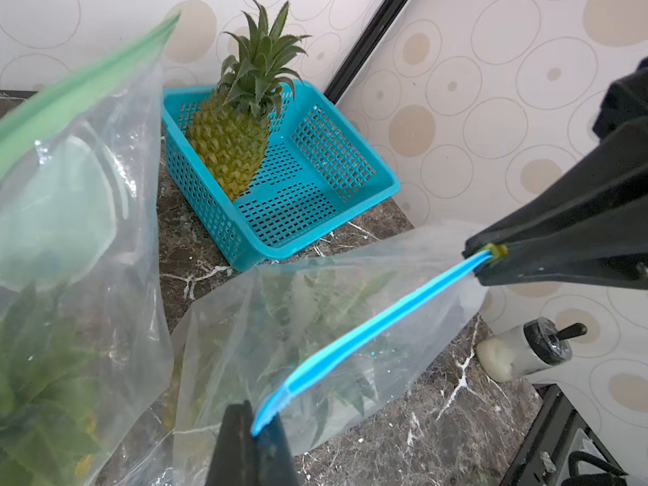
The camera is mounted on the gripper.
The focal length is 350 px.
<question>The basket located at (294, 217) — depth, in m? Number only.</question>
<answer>0.594</answer>
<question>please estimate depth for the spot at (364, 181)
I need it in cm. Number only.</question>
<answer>65.7</answer>
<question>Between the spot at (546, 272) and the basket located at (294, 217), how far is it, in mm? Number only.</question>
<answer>438</answer>
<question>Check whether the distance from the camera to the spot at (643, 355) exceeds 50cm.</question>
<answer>yes</answer>
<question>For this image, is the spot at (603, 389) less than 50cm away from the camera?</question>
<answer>no</answer>
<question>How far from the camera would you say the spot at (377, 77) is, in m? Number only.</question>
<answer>0.851</answer>
